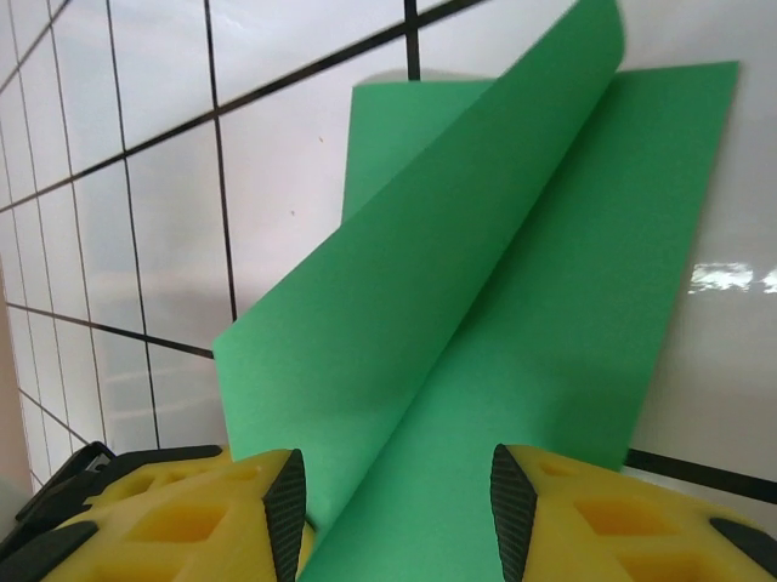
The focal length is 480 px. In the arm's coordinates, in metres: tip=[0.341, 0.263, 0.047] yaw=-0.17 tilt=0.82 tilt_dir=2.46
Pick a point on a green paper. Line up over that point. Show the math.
Green paper: at (546, 366)
Spot straight below the gripper: (489, 427)
Gap right in the image ≈ 0.014 m
Gap up in the image ≈ 0.017 m
Image right, in the arm's axes = (cos(yaw), sin(yaw)) = (cos(-0.17), sin(-0.17)) = (0.986, -0.169)
Image up, in the arm's axes = (-sin(yaw), cos(yaw)) = (0.169, 0.986)
Move = gap right × image right + gap up × image up = 0.014 × (0.986, -0.169) + 0.017 × (0.169, 0.986) = (0.017, 0.014) m
Target = tip + move = (0.341, 0.263) + (0.017, 0.014) = (0.358, 0.277) m
Length of the move = √(0.017² + 0.014²) = 0.022 m
Lined up before moving (within 0.02 m)? 0.022 ≥ 0.02, so no
